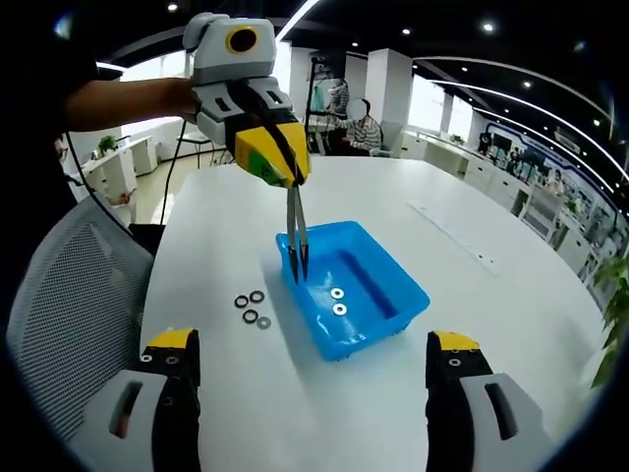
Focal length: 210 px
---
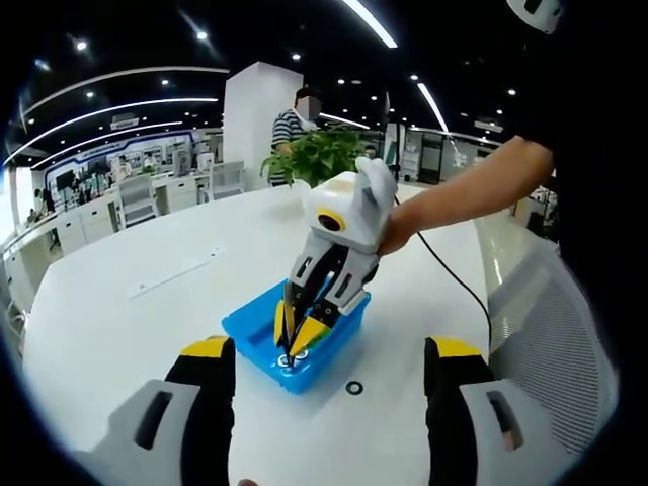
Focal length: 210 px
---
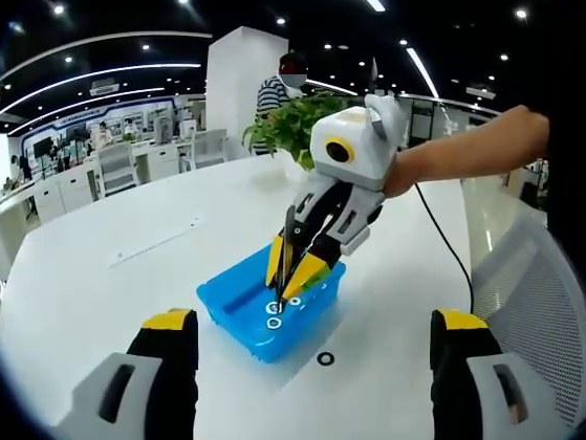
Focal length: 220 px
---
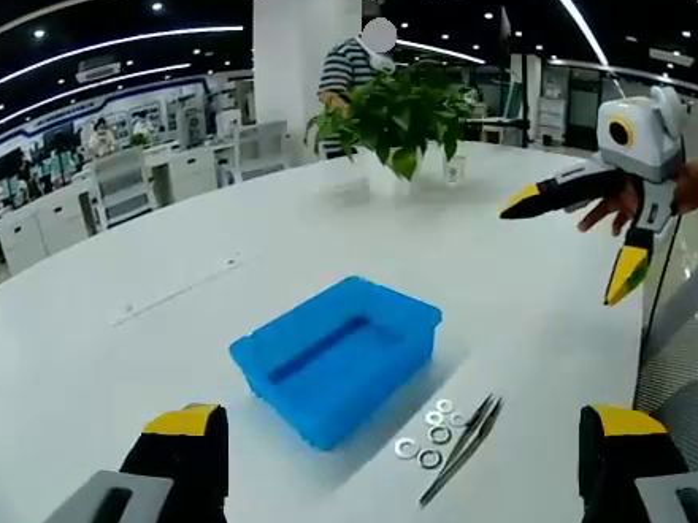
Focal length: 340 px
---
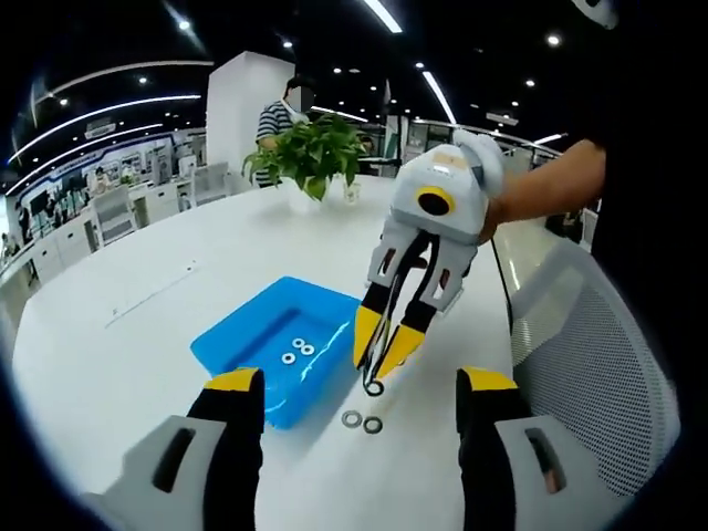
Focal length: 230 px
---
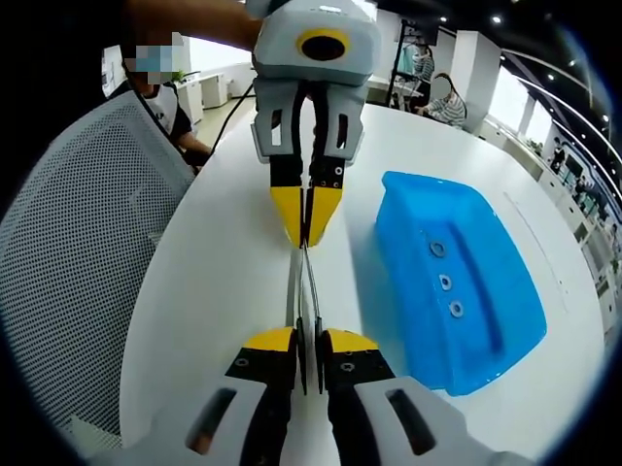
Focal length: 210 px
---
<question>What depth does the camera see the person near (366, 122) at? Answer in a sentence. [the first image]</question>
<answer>The camera is 76.4 inches from the person near (366, 122).</answer>
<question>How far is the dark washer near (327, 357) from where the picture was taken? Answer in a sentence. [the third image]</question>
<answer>Its depth is about 8.5 inches.</answer>
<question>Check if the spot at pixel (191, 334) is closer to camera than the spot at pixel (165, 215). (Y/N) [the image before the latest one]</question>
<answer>Y</answer>
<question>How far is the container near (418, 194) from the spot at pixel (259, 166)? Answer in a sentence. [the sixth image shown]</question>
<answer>It comes to 7.5 inches.</answer>
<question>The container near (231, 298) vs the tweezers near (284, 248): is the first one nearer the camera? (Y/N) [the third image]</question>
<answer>N</answer>
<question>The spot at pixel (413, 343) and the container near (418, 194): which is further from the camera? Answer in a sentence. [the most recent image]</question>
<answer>That would be the container near (418, 194).</answer>
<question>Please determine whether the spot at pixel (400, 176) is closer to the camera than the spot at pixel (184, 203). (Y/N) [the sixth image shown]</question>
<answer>Y</answer>
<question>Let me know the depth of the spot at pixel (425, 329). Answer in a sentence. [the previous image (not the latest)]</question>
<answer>The camera is 6.5 inches from the spot at pixel (425, 329).</answer>
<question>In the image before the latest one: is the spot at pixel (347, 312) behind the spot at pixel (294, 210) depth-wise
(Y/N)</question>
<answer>N</answer>
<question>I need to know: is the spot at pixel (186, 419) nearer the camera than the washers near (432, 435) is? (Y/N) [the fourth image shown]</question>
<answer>Y</answer>
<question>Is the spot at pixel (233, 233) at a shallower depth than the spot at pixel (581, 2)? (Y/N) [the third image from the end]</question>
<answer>Y</answer>
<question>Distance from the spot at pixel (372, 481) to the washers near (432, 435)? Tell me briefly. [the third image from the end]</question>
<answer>About 2.5 inches, straight-line.</answer>
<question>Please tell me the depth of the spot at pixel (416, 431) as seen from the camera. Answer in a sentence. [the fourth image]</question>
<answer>It's about 9.6 inches away.</answer>
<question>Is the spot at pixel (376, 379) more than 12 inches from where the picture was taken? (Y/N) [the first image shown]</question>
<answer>N</answer>
